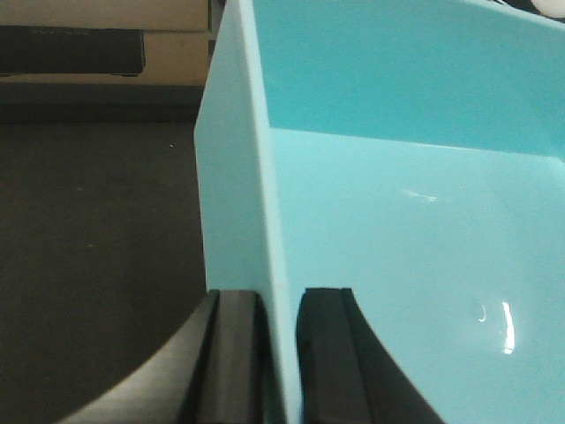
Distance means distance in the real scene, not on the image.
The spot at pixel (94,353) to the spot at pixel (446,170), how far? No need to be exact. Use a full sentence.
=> The direct distance between the spot at pixel (94,353) and the spot at pixel (446,170) works out to 43 centimeters.
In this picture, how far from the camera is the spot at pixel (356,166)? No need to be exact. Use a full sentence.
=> From the viewpoint of this photo, the spot at pixel (356,166) is 25 centimeters away.
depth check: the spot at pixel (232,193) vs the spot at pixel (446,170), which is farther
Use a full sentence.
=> Comparing how far the spot at pixel (232,193) and the spot at pixel (446,170) are from the camera, the farther is the spot at pixel (446,170).
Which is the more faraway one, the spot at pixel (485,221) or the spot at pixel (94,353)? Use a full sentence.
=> Between the spot at pixel (485,221) and the spot at pixel (94,353), the more distant from the lens is the spot at pixel (94,353).
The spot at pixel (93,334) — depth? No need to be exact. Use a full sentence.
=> The range from the camera to the spot at pixel (93,334) is 51 centimeters.
